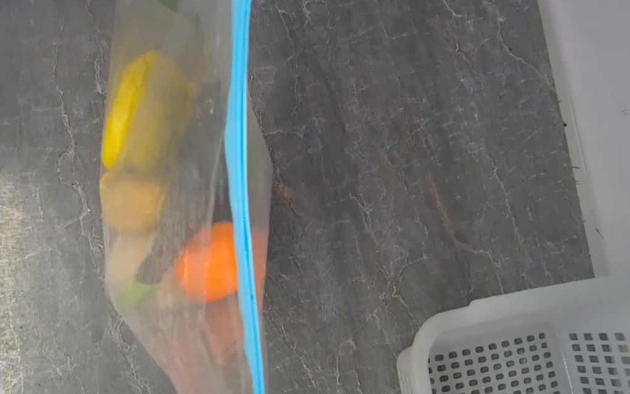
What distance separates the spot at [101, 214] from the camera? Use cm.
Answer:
About 37.2cm
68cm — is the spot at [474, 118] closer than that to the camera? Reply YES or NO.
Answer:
YES
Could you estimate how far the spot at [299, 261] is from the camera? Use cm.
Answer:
About 42.2cm
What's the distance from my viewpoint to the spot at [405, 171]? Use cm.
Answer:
About 48.4cm
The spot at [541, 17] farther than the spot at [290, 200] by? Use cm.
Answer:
About 16.7cm
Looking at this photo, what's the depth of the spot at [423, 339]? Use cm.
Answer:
About 32.9cm
